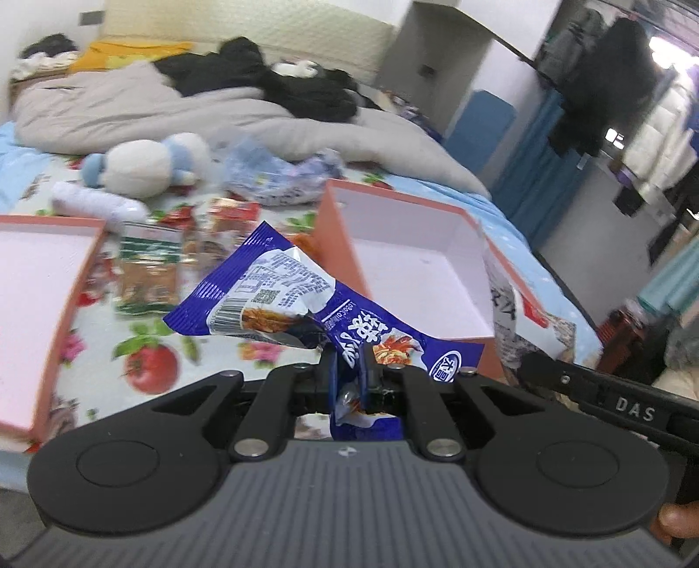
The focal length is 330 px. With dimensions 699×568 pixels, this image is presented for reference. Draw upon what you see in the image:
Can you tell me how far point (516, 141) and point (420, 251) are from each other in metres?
2.17

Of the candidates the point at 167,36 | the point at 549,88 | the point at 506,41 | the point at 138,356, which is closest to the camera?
the point at 138,356

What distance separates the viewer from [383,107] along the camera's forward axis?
1.63 metres

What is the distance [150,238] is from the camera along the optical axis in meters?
0.41

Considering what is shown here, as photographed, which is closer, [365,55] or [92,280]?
[92,280]

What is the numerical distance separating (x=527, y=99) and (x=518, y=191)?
0.75 m

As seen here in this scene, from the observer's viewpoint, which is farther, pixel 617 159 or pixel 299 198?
pixel 617 159

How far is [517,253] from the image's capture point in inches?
35.37

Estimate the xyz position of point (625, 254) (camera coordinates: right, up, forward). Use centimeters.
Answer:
(191.6, 14.2, 166.6)

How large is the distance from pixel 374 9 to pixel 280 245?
2.26 meters

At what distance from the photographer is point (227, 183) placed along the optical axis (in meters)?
0.60

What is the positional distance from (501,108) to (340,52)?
104.9cm

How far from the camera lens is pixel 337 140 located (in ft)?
2.76

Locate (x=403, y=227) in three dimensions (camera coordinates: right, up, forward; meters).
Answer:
(0.111, 0.097, 0.659)

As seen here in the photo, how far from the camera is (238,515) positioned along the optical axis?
40 millimetres

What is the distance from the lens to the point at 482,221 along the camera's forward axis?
3.165ft

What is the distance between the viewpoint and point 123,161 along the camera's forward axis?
0.42m
